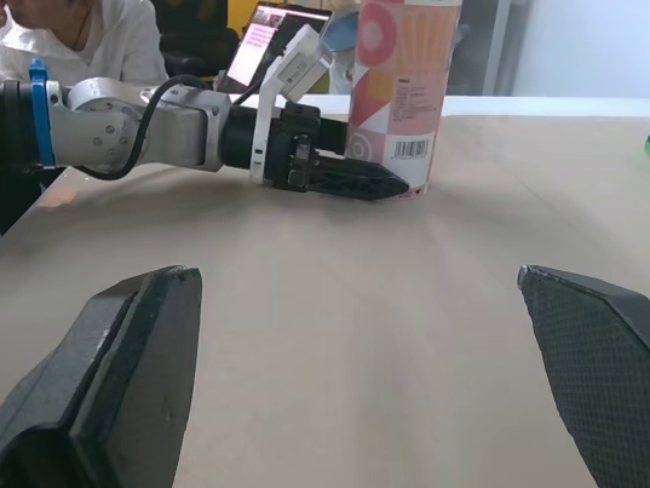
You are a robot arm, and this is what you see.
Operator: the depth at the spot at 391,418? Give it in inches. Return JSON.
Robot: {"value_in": 7.7}
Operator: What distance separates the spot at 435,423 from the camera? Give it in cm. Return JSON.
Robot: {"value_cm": 19.4}
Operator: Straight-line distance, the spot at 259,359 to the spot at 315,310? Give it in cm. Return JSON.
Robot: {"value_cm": 4.5}
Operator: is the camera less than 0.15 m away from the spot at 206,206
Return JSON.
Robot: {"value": false}
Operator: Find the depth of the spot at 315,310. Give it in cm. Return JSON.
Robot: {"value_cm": 25.6}
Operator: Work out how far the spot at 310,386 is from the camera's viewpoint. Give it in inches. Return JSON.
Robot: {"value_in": 8.3}
